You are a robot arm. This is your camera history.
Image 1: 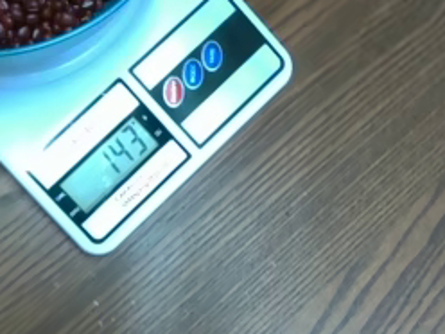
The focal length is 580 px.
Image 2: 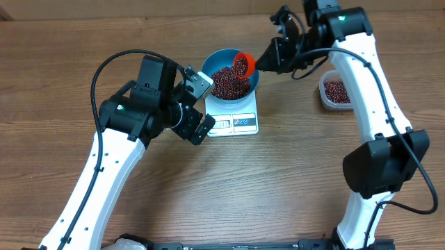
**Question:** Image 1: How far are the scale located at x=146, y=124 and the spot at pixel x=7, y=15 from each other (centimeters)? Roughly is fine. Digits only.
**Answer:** 9

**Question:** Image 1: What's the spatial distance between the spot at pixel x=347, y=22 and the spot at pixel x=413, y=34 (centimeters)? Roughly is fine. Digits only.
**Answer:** 4

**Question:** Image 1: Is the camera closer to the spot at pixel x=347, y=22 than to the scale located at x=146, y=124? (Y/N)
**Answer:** N

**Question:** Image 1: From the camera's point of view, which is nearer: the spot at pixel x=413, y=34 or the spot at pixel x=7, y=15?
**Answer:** spot at pixel x=7, y=15

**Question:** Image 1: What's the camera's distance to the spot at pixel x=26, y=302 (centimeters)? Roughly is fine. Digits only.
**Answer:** 29

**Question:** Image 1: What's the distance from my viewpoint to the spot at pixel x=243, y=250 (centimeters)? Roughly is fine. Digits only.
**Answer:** 32

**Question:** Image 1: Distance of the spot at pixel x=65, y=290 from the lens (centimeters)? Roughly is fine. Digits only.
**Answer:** 30

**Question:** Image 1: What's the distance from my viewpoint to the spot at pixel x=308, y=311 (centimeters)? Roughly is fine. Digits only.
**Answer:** 32

